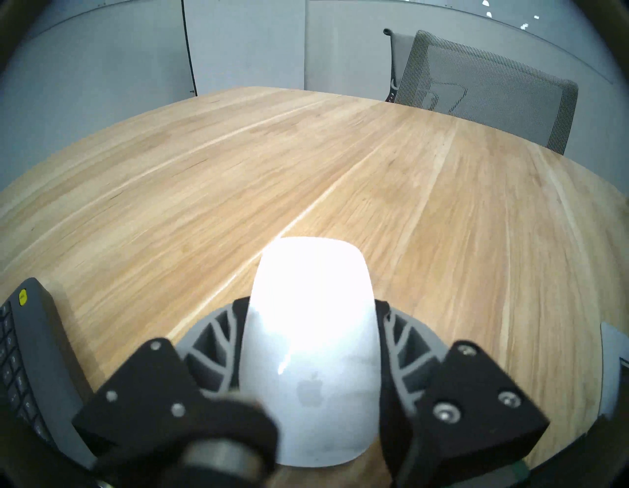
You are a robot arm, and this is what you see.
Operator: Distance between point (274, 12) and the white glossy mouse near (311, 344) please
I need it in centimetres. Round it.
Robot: roughly 242 centimetres
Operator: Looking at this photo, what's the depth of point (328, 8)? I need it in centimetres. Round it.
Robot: roughly 186 centimetres
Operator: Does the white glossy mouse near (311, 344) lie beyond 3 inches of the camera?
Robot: yes
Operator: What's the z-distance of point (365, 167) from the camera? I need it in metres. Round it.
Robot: roughly 0.28 metres
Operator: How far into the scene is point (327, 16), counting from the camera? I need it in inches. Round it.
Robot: roughly 75 inches
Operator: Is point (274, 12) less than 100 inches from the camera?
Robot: yes
